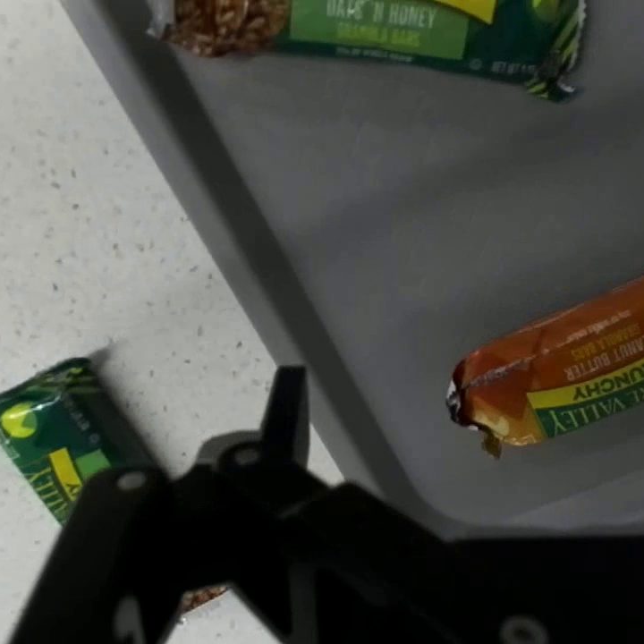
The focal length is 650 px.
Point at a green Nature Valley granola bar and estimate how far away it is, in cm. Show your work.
Position in the image: (508, 41)
Edges: (189, 50), (578, 50)
Span in the image = 578 − 189 = 389 px
Actual span ≈ 12.5 cm
Depth = focal length × actual span ÷ span in the image = 650 × 12.5 ÷ 389 = 20.9 cm
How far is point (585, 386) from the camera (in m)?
0.238
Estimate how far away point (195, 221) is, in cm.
22.6
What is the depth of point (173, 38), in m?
0.204
